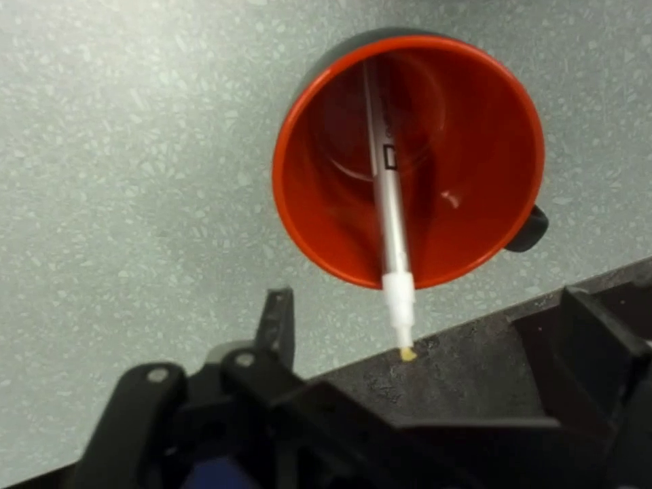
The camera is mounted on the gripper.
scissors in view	no
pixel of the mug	(487, 169)
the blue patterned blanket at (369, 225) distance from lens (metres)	no blue patterned blanket visible
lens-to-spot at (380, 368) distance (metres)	1.361
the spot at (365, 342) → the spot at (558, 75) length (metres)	0.182
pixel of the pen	(390, 203)
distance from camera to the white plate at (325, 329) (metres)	not found
